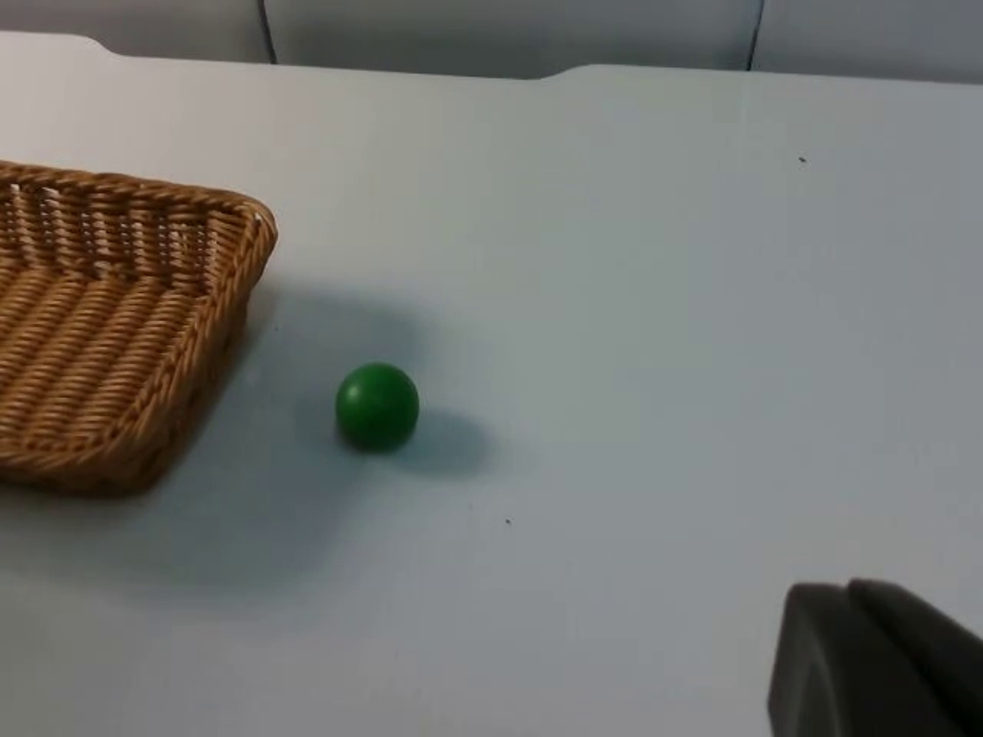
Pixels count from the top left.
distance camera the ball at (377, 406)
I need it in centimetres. About 47.1 centimetres from the camera.
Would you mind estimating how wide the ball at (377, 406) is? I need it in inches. 1.7 inches, roughly.
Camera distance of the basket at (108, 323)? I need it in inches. Roughly 21.5 inches from the viewpoint.
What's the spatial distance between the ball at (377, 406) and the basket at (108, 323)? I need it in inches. I'd say 7.4 inches.
